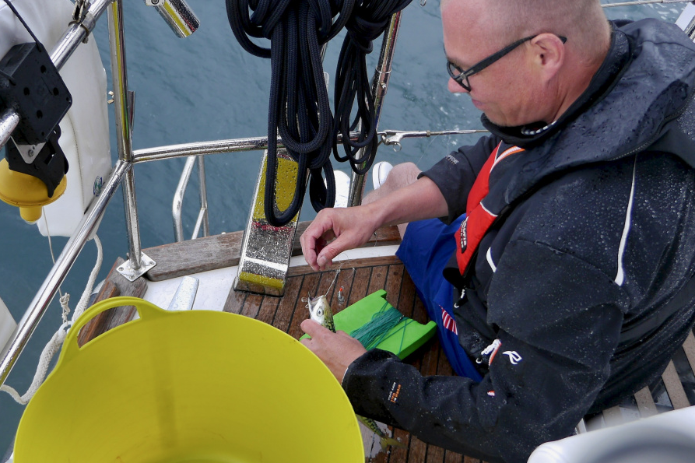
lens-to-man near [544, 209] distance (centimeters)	96.0
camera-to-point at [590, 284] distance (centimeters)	92.2
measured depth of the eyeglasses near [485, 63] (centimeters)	102.9
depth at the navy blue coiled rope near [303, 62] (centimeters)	124.7
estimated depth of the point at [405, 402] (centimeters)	113.5
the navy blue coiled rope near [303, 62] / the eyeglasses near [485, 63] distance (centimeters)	34.0
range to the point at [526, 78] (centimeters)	101.7
